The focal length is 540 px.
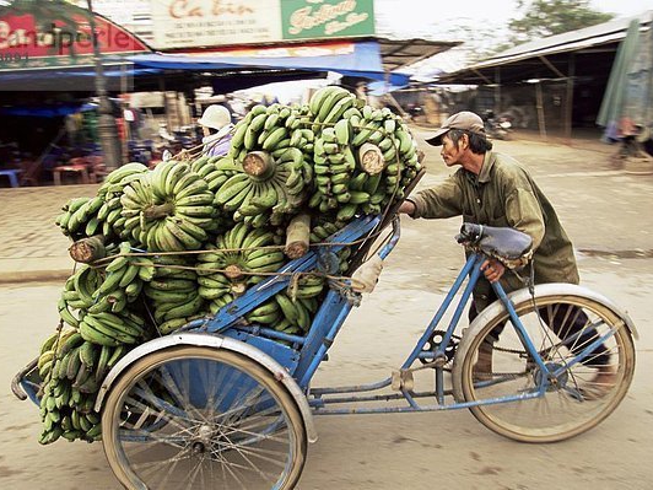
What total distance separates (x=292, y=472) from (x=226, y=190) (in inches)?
44.4

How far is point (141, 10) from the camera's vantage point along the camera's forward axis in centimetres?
1196

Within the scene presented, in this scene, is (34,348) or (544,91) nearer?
(34,348)

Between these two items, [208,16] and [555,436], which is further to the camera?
[208,16]

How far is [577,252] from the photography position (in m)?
5.67

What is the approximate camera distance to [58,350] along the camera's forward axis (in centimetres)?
213

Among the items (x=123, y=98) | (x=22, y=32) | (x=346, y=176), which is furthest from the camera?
(x=123, y=98)

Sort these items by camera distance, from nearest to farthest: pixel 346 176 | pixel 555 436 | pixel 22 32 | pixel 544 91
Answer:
pixel 346 176 → pixel 555 436 → pixel 22 32 → pixel 544 91

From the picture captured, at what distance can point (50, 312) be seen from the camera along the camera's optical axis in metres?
4.42

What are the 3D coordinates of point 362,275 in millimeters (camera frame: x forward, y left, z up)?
(2050, -137, -116)

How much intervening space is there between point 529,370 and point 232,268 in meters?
1.52

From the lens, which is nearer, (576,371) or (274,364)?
(274,364)

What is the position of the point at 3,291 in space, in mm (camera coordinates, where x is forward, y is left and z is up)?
(5031, 3047, -439)

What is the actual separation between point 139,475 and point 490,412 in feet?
5.31

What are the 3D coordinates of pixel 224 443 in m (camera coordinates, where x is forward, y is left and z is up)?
(2.21, 0.42, -0.81)

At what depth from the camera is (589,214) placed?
734cm

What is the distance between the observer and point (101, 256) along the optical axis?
199 centimetres

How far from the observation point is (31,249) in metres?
6.03

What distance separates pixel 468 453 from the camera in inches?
98.6

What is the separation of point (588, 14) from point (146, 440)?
41399 millimetres

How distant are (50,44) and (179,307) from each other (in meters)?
9.08

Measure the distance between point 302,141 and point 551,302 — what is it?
1346mm

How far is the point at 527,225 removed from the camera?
2327mm
